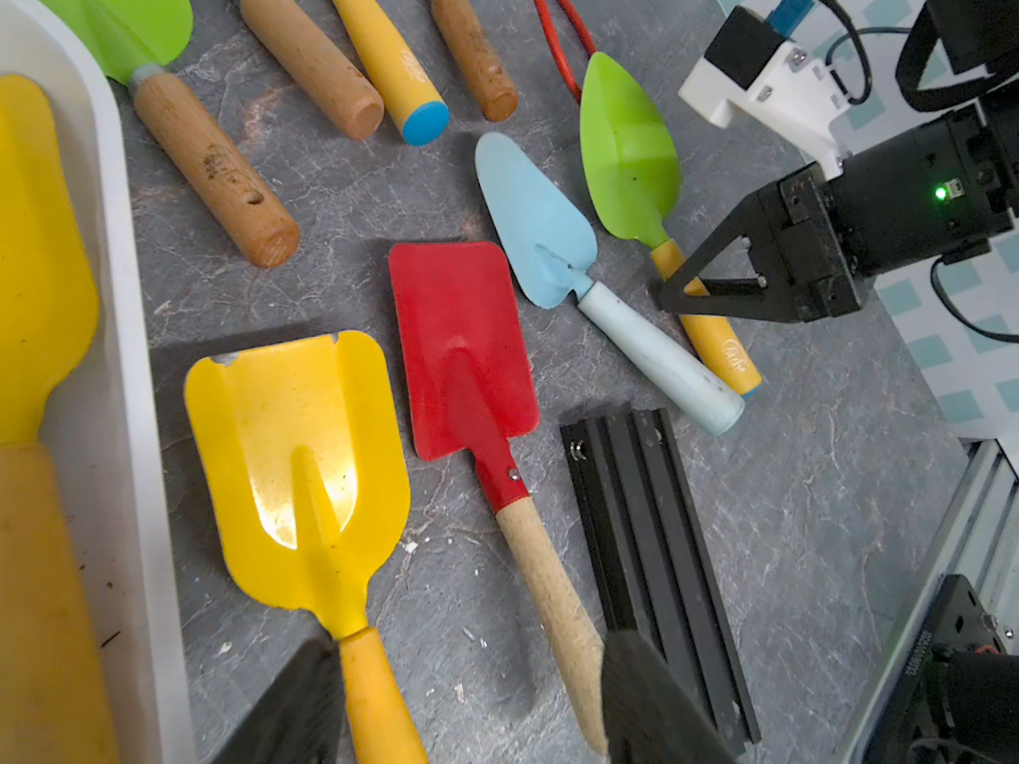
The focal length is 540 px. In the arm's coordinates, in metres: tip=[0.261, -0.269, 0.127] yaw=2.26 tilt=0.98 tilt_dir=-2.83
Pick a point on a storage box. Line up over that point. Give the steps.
Storage box: at (133, 399)
Spot straight below the gripper: (306, 645)
Offset right in the picture ≈ -0.063 m
Offset up in the picture ≈ 0.053 m
Picture right, in the arm's axes = (cos(yaw), sin(yaw)) = (cos(2.26), sin(2.26)) = (-0.636, 0.772)
Picture up, in the arm's axes = (-sin(yaw), cos(yaw)) = (-0.772, -0.636)
Move = offset right * picture right + offset up * picture up = -0.063 * (-0.636, 0.772) + 0.053 * (-0.772, -0.636) = (-0.001, -0.082) m
Goal = tip + move = (0.261, -0.269) + (-0.001, -0.082) = (0.260, -0.351) m
Distance to move = sqrt((-0.001)^2 + (-0.082)^2) = 0.082 m
Lined up before moving (within 0.02 m)? 0.082 >= 0.02, so no
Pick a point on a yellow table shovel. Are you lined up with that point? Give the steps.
Yellow table shovel: at (300, 466)
Spot straight below the gripper: (306, 645)
Offset right in the picture ≈ -0.012 m
Offset up in the picture ≈ 0.055 m
Picture right, in the arm's axes = (cos(yaw), sin(yaw)) = (cos(2.26), sin(2.26)) = (-0.636, 0.772)
Picture up, in the arm's axes = (-sin(yaw), cos(yaw)) = (-0.772, -0.636)
Move = offset right * picture right + offset up * picture up = -0.012 * (-0.636, 0.772) + 0.055 * (-0.772, -0.636) = (-0.035, -0.044) m
Goal = tip + move = (0.261, -0.269) + (-0.035, -0.044) = (0.226, -0.313) m
Distance to move = sqrt((-0.035)^2 + (-0.044)^2) = 0.056 m
Lined up (within 0.02 m)? 0.056 >= 0.02, so no
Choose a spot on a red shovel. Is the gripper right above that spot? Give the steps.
Red shovel: at (462, 349)
Spot straight below the gripper: (306, 645)
Offset right in the picture ≈ 0.056 m
Offset up in the picture ≈ 0.116 m
Picture right, in the arm's axes = (cos(yaw), sin(yaw)) = (cos(2.26), sin(2.26)) = (-0.636, 0.772)
Picture up, in the arm's axes = (-sin(yaw), cos(yaw)) = (-0.772, -0.636)
Move = offset right * picture right + offset up * picture up = 0.056 * (-0.636, 0.772) + 0.116 * (-0.772, -0.636) = (-0.125, -0.031) m
Goal = tip + move = (0.261, -0.269) + (-0.125, -0.031) = (0.136, -0.300) m
Distance to move = sqrt((-0.125)^2 + (-0.031)^2) = 0.129 m
Lined up (within 0.02 m)? 0.129 >= 0.02, so no
